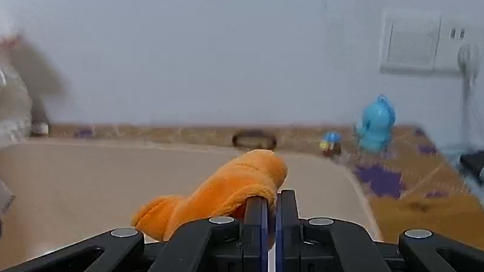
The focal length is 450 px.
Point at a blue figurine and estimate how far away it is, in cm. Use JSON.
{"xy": [378, 122], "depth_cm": 58.9}
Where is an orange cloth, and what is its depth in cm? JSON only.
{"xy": [255, 173], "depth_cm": 13.7}
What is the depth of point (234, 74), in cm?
63.8
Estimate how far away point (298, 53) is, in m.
0.63
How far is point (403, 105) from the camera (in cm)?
68.4
